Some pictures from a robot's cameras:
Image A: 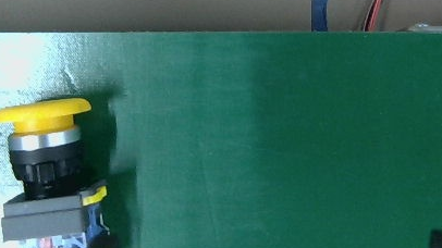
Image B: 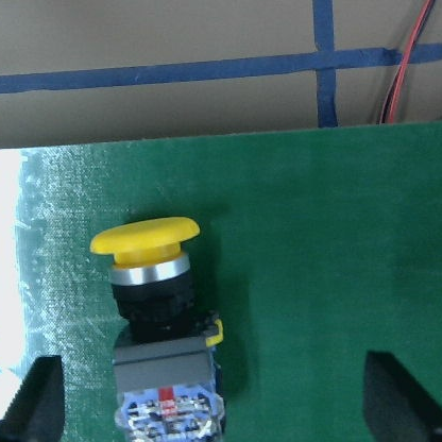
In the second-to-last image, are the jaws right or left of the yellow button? right
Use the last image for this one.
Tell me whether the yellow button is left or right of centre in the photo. left
